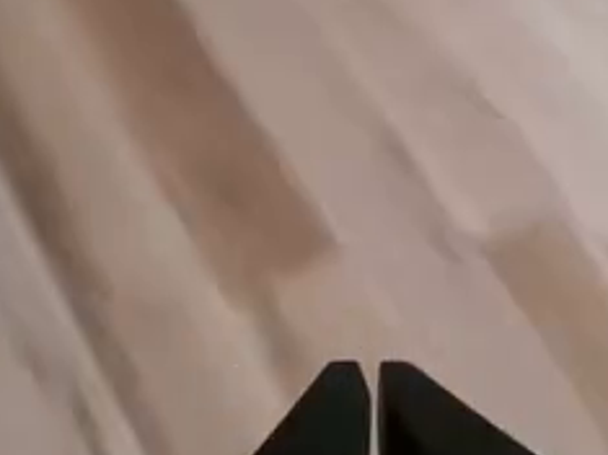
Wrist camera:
1. Say how far the point at (53, 52) is from the point at (182, 389).
a) 2.3 inches b) 11.1 inches c) 5.1 inches
c
2. Q: distance between the point at (45, 257) and the point at (97, 122)?
a) 1.2 inches b) 0.7 inches c) 2.1 inches
c
3. Measure how far the point at (353, 352) and the point at (345, 283) are from each other.
a) 0.9 inches b) 1.9 inches
a
4. Please report the distance between the lens and the point at (97, 122).
a) 11.2 inches b) 16.2 inches
a
